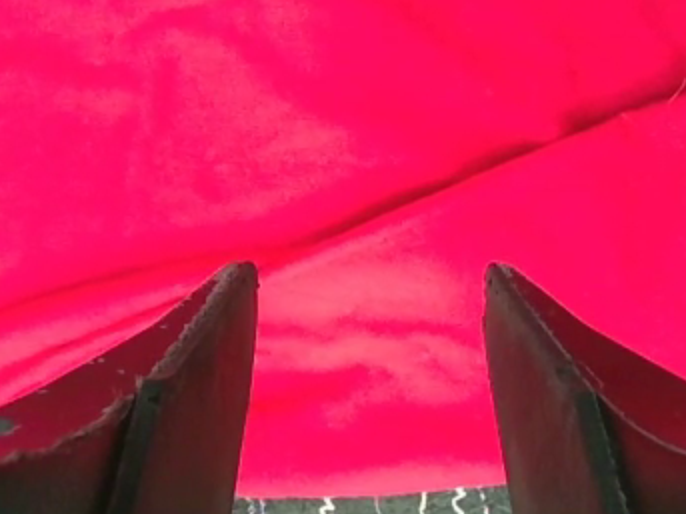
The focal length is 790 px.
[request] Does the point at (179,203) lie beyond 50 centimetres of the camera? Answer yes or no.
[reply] No.
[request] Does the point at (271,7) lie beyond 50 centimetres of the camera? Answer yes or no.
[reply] No.
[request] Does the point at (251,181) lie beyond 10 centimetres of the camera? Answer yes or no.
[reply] Yes.
